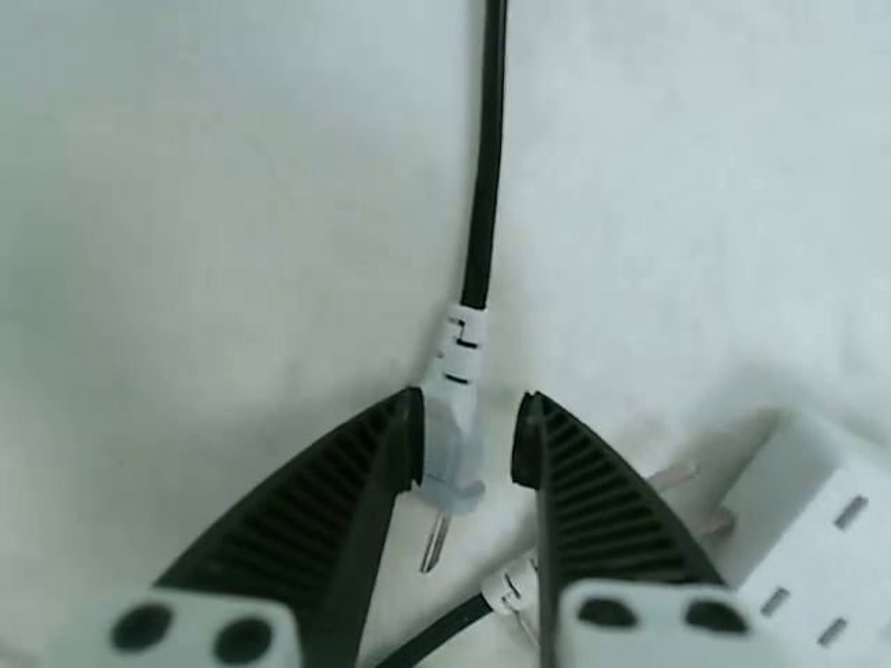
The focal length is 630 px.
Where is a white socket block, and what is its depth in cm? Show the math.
Pixel: (822, 522)
Endpoints: (802, 419), (802, 638)
Span in pixels = 638 - 419 = 219 px
Actual span ≈ 4.5 cm
Depth = focal length * actual span / span in pixels = 630 * 4.5 / 219 = 12.9 cm
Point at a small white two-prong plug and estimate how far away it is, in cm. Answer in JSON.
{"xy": [453, 419], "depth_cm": 14.0}
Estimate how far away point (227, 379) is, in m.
0.15
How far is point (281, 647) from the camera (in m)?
0.07
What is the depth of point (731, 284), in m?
0.13
